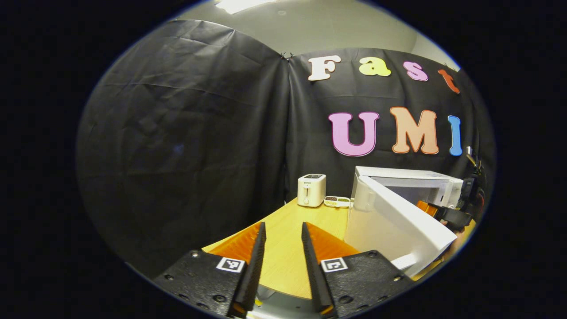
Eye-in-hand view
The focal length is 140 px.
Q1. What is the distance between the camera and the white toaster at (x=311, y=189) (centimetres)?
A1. 67.9 cm

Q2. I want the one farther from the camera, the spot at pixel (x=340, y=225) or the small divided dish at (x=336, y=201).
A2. the small divided dish at (x=336, y=201)

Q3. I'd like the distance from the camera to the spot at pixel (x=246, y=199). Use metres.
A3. 0.679 m

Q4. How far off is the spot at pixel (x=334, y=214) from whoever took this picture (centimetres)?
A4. 58.7 cm

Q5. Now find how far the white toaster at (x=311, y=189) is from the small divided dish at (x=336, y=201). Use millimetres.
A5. 186 mm

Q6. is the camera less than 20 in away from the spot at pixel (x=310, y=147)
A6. no

